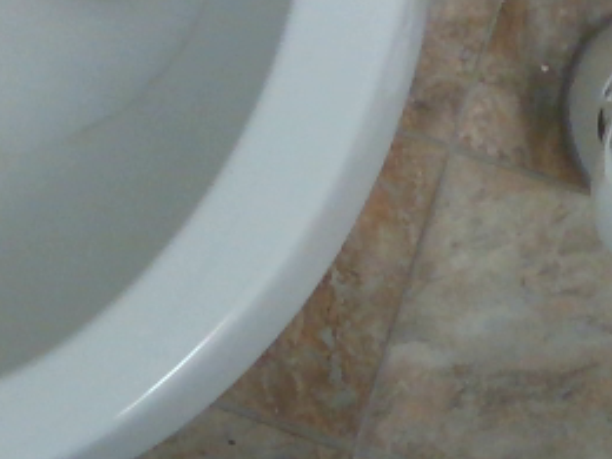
Query: Which has the larger depth value, point (125, 250) or point (403, 177)?
Result: Point (403, 177).
Query: how far away is point (502, 43) from the camera in this shot
[centimeters]
Result: Roughly 90.0 cm.
Query: Which one is closer up, point (476, 358) or point (194, 363)?
Result: Point (194, 363).
Query: Tell me which of point (100, 163) and point (537, 88) sits nearer to the lens.
Result: Point (100, 163).
